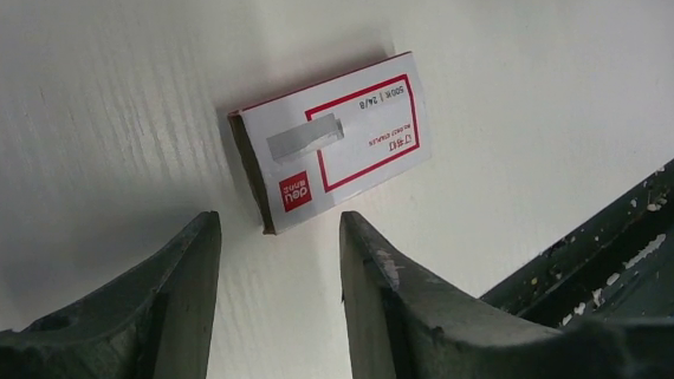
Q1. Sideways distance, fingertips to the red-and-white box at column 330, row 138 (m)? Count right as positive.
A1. 0.016

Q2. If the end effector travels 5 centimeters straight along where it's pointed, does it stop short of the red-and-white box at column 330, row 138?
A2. no

